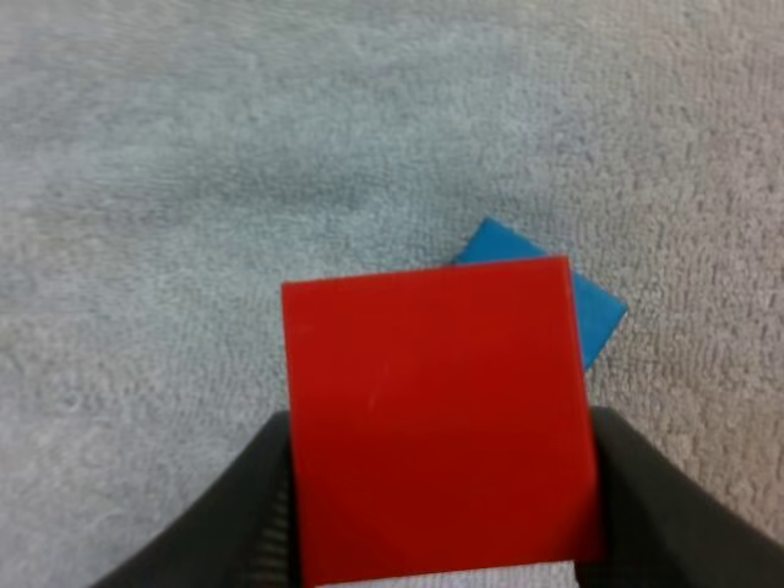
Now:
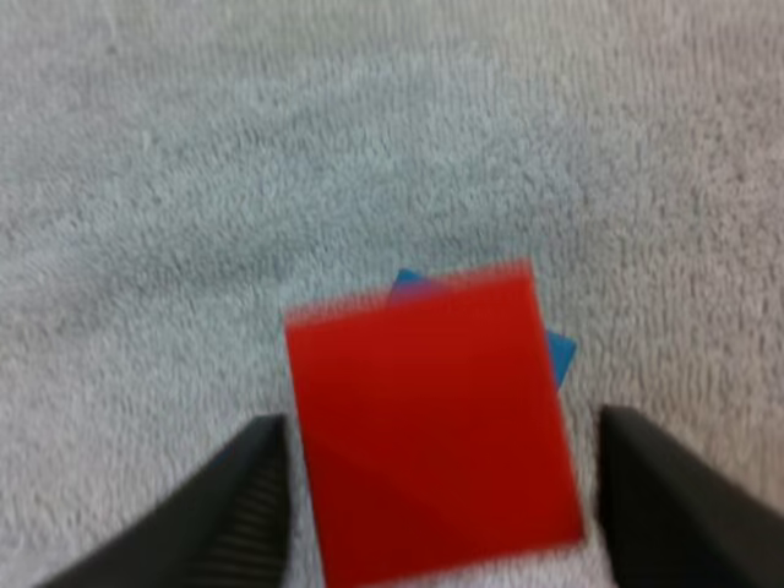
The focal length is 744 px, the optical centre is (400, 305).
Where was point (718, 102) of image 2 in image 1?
[763, 120]
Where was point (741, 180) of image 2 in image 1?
[771, 191]
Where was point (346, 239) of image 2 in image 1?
[418, 183]
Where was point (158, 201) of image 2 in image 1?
[253, 120]
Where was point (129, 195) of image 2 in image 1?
[227, 109]
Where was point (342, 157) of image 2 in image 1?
[426, 109]
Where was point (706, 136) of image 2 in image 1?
[748, 148]
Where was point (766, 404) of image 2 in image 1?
[759, 383]
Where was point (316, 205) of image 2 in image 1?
[397, 148]
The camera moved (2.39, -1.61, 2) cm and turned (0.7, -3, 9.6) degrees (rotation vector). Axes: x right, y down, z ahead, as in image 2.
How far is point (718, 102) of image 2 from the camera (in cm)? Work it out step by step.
Match in image 1: (763, 120)
Lens distortion: small
Corrected for the turn = (763, 120) rotated by (-0.7, 3, -9.6) degrees = (774, 62)
Disparity in x = 774 - 718 = 56 px
Pixels from centre = 774 - 400 = 374 px
Depth = (focal length · move right - pixels from centre · move ahead) / disparity = (744 · 2.39 - 374 · 2) / 56 = (1778.16 - 748) / 56 = 1030.16 / 56 = 18.4 cm
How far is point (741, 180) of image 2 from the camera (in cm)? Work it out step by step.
Match in image 1: (771, 191)
Lens distortion: small
Corrected for the turn = (771, 191) rotated by (-0.7, 3, -9.6) degrees = (795, 132)
Disparity in x = 795 - 741 = 54 px
Pixels from centre = 795 - 400 = 395 px
Depth = (focal length · move right - pixels from centre · move ahead) / disparity = (744 · 2.39 - 395 · 2) / 54 = (1778.16 - 790) / 54 = 988.16 / 54 = 18.3 cm
